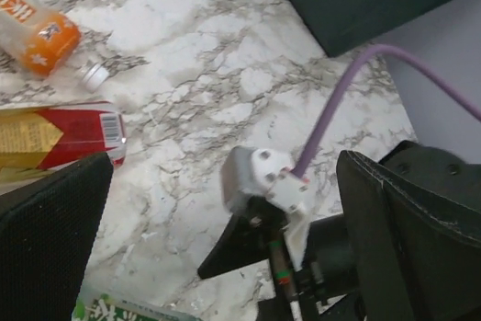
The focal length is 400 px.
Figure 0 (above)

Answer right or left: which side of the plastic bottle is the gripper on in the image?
right
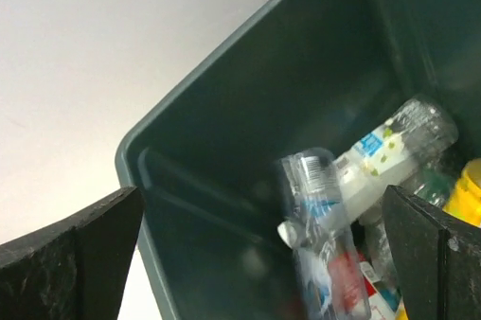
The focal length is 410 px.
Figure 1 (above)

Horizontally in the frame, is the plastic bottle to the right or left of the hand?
right
